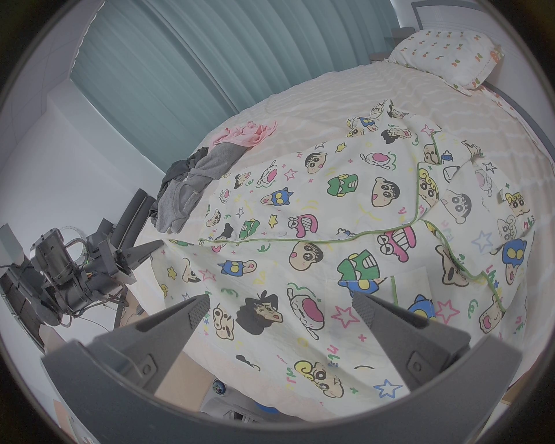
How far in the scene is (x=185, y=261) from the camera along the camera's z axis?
215 mm

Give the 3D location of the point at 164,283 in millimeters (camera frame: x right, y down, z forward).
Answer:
(-189, 102, 203)

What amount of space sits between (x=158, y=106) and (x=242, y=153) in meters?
1.743

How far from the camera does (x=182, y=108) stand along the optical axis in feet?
3.909

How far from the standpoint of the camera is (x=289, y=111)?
0.527 meters

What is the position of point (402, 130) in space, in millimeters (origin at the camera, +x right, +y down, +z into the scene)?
(221, -162, 191)

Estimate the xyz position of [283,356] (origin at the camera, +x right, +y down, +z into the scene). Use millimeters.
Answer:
(6, 145, 129)

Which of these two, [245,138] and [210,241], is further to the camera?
[245,138]

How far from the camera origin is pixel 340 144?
0.243 meters

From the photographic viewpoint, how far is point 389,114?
0.719 ft

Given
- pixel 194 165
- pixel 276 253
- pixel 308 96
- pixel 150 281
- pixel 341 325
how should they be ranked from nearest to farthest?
pixel 341 325, pixel 276 253, pixel 150 281, pixel 308 96, pixel 194 165

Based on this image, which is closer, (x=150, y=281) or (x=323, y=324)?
(x=323, y=324)

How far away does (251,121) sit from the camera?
632mm

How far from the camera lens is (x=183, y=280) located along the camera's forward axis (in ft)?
0.700

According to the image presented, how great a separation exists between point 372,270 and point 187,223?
0.483 metres

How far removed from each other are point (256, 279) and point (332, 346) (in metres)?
0.125

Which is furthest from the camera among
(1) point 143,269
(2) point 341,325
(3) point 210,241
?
(1) point 143,269

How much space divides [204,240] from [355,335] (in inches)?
12.73

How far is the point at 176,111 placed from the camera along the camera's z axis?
121.5 centimetres

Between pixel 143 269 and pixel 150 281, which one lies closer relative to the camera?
pixel 150 281

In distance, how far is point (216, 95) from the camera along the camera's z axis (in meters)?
1.094

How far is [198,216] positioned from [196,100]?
150.7 cm

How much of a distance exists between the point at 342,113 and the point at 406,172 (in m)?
0.297
